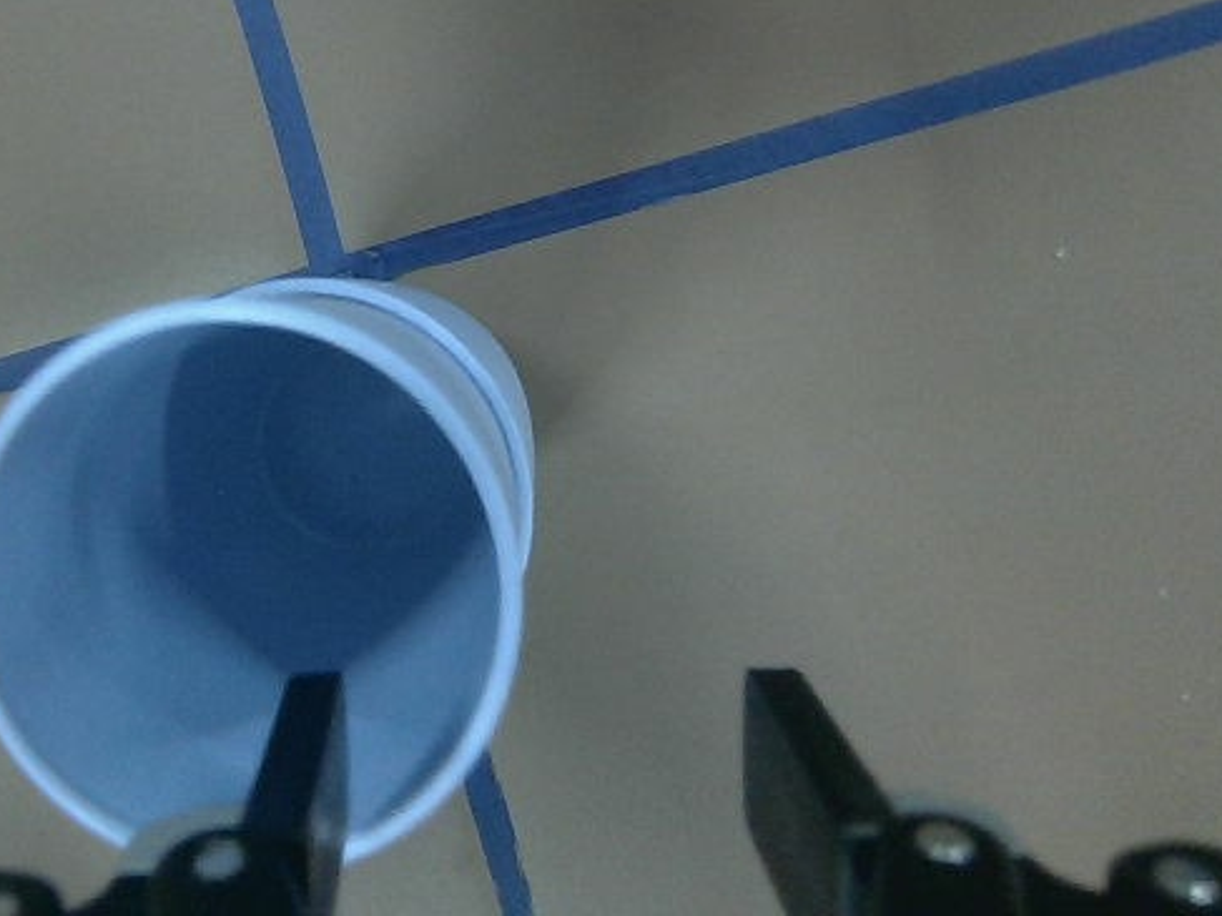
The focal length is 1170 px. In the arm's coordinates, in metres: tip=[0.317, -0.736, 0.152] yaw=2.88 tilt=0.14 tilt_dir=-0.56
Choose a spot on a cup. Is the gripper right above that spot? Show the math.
Cup: at (254, 488)
Where the gripper would land: (582, 492)
Offset right in the image ≈ -0.082 m
Offset up in the image ≈ 0.005 m
Image right, in the arm's axes = (cos(yaw), sin(yaw)) = (cos(2.88), sin(2.88)) = (-0.966, 0.259)
Image up, in the arm's axes = (-sin(yaw), cos(yaw)) = (-0.259, -0.966)
Move = offset right · image right + offset up · image up = -0.082 · (-0.966, 0.259) + 0.005 · (-0.259, -0.966) = (0.078, -0.026) m
Goal = tip + move = (0.317, -0.736) + (0.078, -0.026) = (0.395, -0.762) m
Distance to move = √(0.078² + (-0.026)²) = 0.082 m
Lined up (within 0.02 m)? 0.082 ≥ 0.02, so no
